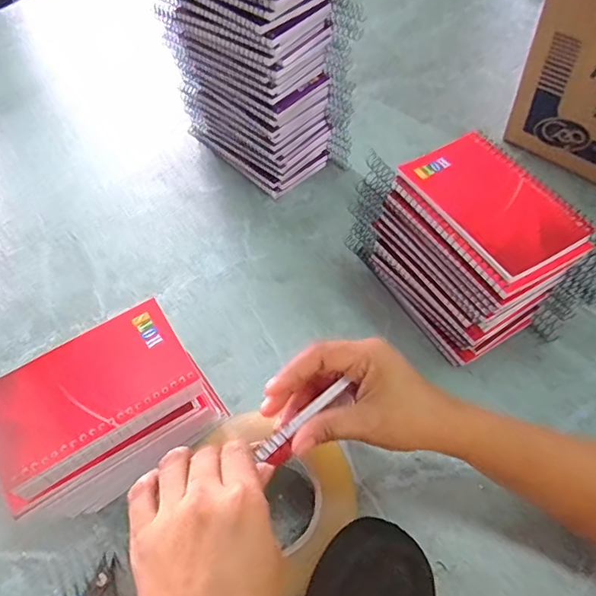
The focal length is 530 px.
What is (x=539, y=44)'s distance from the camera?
529mm

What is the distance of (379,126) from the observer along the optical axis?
2.219ft

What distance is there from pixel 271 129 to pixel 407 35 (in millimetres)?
391

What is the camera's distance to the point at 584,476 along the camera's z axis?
34.9cm

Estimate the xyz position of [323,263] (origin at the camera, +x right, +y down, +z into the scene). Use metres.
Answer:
(0.026, -0.037, 0.557)

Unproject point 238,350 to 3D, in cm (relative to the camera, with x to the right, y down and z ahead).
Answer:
(-5.7, 5.0, 50.4)

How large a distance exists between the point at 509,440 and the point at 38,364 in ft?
1.06

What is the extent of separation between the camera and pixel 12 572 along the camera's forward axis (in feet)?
1.36

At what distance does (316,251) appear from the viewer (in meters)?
0.57

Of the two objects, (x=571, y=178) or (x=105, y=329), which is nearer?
(x=105, y=329)

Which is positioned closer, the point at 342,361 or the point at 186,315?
the point at 342,361

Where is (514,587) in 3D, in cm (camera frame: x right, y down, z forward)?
(15.8, 21.1, 39.1)

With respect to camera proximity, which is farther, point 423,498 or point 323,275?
point 323,275

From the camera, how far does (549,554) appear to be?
15.73 inches

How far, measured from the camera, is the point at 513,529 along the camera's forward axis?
0.41 m

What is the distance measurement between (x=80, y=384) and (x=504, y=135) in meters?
0.55

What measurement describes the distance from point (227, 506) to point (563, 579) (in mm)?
283

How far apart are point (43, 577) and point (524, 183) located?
477mm

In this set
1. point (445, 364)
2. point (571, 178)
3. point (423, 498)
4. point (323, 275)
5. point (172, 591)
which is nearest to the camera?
point (172, 591)

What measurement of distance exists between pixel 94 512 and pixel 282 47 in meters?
0.43

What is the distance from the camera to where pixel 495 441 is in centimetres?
34.7

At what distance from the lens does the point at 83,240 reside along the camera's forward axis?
1.963 ft

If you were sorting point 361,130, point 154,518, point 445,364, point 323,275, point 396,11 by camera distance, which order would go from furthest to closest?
point 396,11
point 361,130
point 323,275
point 445,364
point 154,518
